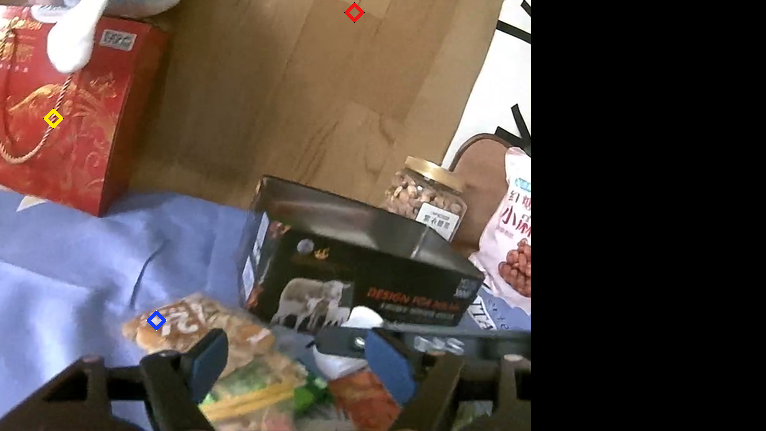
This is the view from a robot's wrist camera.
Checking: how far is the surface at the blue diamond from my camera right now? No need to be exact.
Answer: around 21 centimeters
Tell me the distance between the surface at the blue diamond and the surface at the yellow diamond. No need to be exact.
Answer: around 23 centimeters
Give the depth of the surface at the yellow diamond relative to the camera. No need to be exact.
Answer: around 29 centimeters
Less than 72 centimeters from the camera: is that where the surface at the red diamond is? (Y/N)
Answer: Y
